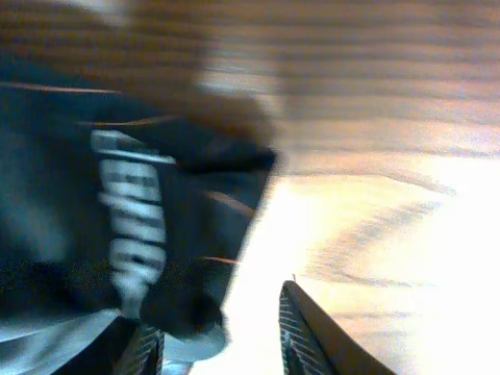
Measured along the approach axis, the fingertips are short of the dark fabric seen at (20,191) by 2.0 centimeters.
Aiming the tool tip at the dark fabric seen at (20,191) without moving forward requires 6.0 centimeters to the left and 2.7 centimeters up.
